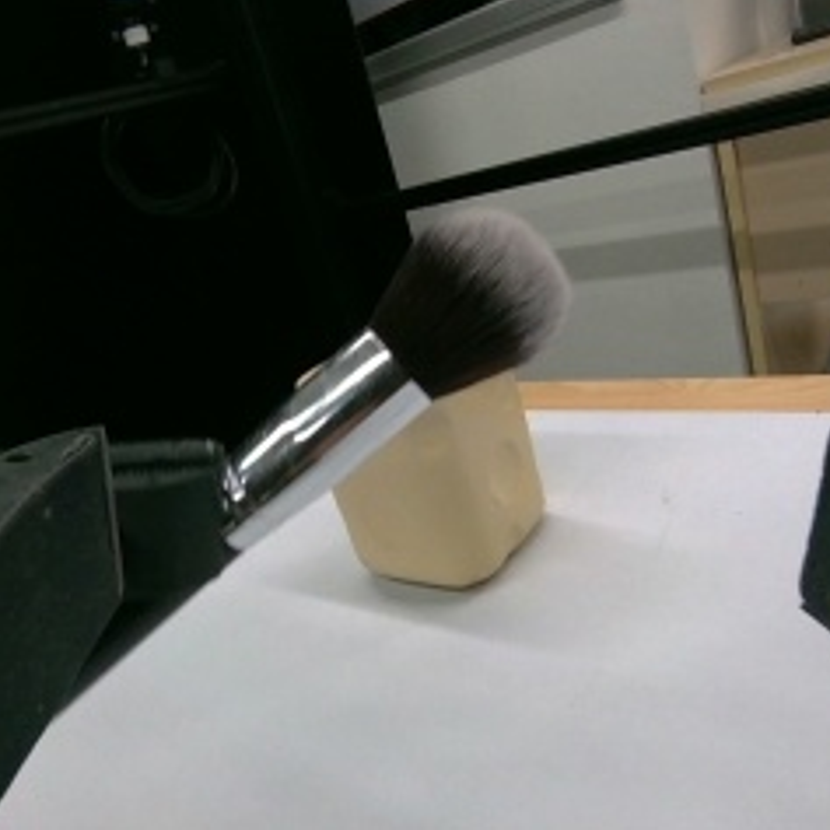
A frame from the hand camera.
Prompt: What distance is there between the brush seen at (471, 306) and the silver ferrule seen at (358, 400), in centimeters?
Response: 2.9 cm.

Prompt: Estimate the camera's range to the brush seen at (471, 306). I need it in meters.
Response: 0.142 m.

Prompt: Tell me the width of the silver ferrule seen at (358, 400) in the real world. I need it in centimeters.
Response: 1.8 cm.

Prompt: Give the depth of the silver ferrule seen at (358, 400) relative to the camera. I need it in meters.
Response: 0.150 m.

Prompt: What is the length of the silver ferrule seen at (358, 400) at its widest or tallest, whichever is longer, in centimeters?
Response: 4.5 cm.

